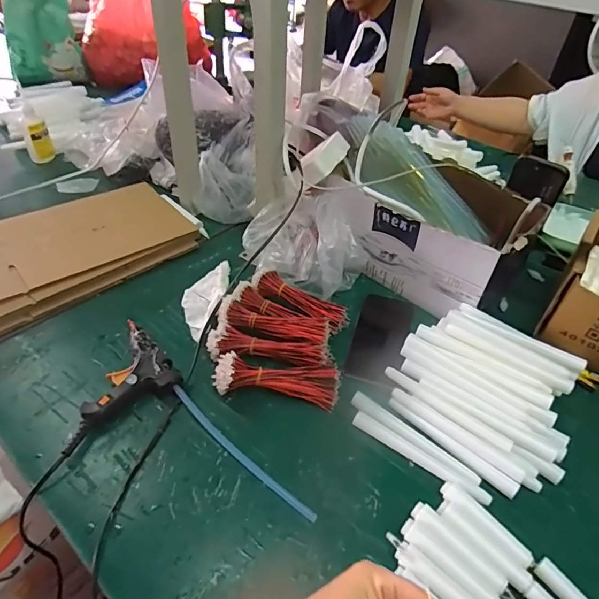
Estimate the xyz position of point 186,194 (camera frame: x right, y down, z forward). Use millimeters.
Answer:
(-199, -184, 749)

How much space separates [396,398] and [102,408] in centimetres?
32.4

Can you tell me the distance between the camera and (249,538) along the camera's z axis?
0.386 meters

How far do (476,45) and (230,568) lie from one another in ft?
8.518

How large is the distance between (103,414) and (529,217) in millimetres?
592

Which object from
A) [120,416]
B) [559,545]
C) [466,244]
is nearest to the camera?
[559,545]

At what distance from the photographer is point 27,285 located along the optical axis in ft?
1.923

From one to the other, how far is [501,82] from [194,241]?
6.431 feet

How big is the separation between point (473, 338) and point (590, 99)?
950 mm

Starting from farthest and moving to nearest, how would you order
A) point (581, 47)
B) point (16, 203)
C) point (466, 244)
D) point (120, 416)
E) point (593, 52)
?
point (581, 47), point (593, 52), point (16, 203), point (466, 244), point (120, 416)

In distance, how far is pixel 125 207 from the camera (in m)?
0.708

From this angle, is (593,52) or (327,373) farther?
(593,52)

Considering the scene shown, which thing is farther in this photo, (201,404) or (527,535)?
(201,404)

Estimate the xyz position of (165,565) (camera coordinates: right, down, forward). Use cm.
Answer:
(-11.5, 22.7, 36.4)

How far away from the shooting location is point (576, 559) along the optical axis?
1.276ft

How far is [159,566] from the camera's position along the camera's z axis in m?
0.363

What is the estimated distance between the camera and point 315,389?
0.486 m

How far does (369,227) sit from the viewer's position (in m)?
0.627

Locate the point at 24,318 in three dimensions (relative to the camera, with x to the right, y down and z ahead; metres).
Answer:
(-0.362, 0.025, 0.560)

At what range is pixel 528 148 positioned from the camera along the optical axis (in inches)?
77.19

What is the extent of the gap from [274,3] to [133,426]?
0.489 metres

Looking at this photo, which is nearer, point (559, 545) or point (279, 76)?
point (559, 545)

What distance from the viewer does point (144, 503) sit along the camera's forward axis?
0.405 metres
